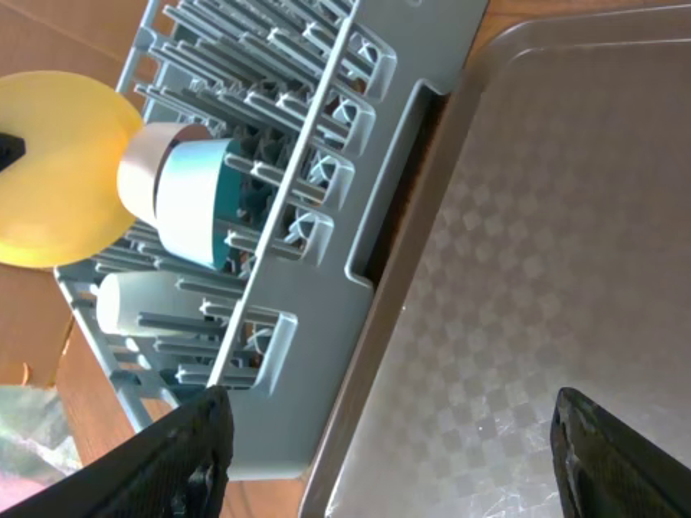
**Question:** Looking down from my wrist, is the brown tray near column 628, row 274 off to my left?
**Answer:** nope

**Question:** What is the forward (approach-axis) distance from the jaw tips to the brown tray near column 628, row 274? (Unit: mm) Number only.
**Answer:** 141

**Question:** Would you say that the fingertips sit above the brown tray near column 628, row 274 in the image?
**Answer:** nope

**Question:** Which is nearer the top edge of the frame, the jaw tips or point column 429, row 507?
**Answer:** the jaw tips

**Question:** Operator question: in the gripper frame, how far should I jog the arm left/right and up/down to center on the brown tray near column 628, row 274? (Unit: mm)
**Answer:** right 122 / down 35

